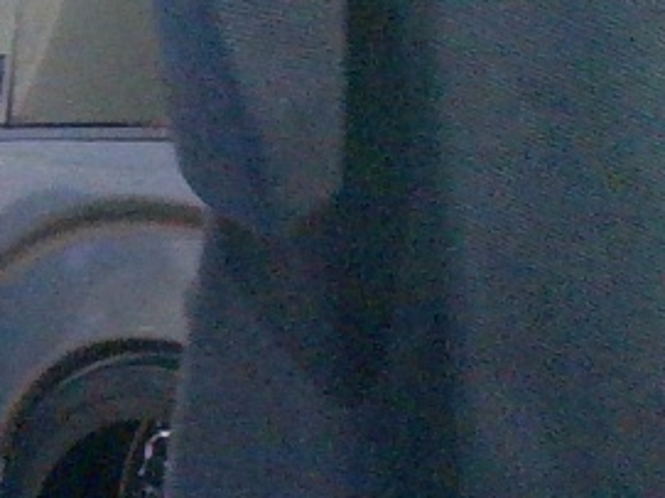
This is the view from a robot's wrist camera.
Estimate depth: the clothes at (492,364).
About 16.8 centimeters.
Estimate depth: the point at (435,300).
About 18.3 centimeters.
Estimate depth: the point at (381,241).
About 18.6 centimeters.
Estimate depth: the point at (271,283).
About 19.9 centimeters.
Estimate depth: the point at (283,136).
About 15.9 centimeters.
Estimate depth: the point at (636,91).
About 16.3 centimeters.
